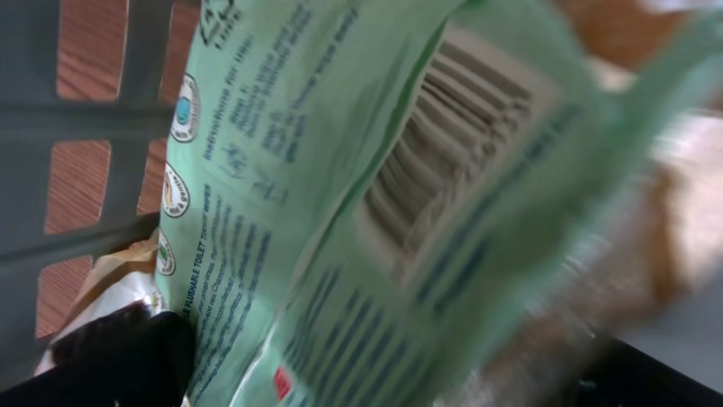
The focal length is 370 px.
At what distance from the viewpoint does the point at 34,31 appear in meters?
0.066

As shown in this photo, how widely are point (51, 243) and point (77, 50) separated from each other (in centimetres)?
4.8

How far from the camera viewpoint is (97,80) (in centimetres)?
7.9

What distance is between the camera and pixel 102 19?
0.244 feet

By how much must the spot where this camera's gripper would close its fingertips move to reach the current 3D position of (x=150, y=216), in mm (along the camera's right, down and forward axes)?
(-62, -30, 13)

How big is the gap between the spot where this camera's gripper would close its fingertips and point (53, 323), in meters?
0.086

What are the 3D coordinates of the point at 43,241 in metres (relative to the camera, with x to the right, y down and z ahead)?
(-0.077, 0.009, 0.088)

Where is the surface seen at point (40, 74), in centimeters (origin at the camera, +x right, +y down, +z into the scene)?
(-6.2, -2.5, 7.0)

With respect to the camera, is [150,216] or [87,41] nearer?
[87,41]

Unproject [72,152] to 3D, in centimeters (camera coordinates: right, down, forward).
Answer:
(-6.6, -1.2, 8.2)

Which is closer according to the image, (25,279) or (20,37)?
(20,37)

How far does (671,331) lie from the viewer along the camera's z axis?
0.091m

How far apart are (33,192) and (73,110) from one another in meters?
0.021

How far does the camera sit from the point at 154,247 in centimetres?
11.4

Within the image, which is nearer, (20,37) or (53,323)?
(20,37)

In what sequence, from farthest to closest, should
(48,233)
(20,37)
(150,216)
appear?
(150,216) → (48,233) → (20,37)

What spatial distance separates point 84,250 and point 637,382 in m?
0.130

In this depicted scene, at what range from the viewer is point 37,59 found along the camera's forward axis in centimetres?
6.9

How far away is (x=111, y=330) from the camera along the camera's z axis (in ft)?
0.386

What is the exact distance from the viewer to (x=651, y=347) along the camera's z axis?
93 mm

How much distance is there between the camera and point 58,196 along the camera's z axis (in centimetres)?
8.5

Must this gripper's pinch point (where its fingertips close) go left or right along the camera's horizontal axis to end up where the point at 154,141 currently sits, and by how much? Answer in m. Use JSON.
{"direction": "left", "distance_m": 0.054}

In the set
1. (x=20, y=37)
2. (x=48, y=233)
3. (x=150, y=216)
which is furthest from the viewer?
(x=150, y=216)

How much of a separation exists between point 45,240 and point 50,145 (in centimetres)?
2.6

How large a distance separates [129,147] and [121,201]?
0.016 m
